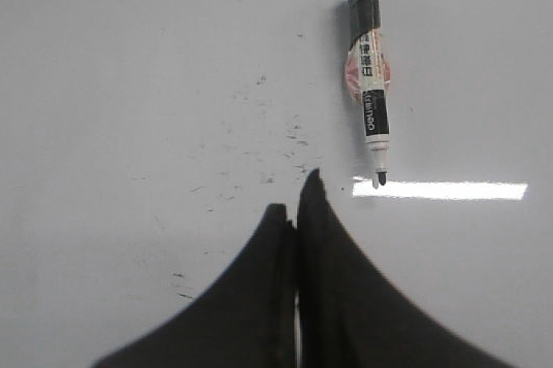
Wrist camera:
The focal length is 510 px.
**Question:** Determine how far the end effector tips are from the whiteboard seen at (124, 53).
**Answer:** 27.5 cm

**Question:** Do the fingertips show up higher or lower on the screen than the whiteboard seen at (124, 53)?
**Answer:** Lower

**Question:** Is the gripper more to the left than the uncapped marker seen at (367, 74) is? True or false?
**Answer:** True

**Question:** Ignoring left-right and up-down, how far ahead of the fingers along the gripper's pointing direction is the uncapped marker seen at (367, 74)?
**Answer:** 20.9 cm

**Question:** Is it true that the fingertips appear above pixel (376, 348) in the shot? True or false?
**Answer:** True

